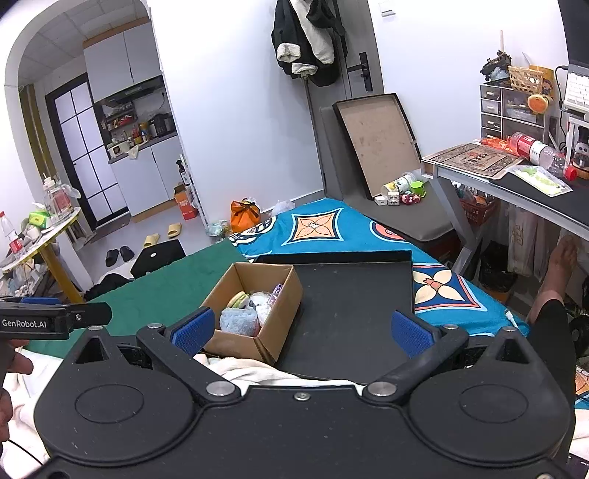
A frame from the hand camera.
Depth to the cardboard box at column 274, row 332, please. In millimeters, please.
approximately 455 mm
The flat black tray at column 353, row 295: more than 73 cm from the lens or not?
no
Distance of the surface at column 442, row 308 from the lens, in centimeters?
approximately 49.0 cm
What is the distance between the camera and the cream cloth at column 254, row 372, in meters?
approximately 0.387 m
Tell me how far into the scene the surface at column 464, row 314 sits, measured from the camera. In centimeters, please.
approximately 45.7 cm
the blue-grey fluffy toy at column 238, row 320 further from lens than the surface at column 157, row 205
no
